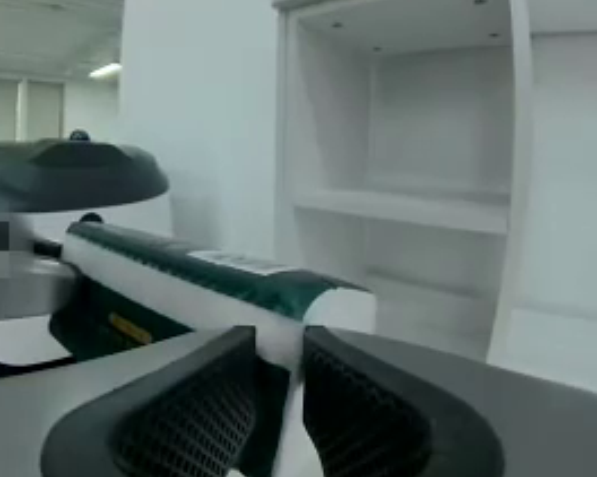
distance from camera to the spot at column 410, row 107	54.5 cm.
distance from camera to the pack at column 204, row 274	12.4 cm.
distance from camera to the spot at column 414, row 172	57.1 cm.
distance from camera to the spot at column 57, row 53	372.8 cm.
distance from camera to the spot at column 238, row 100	79.8 cm.
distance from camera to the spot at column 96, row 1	248.9 cm.
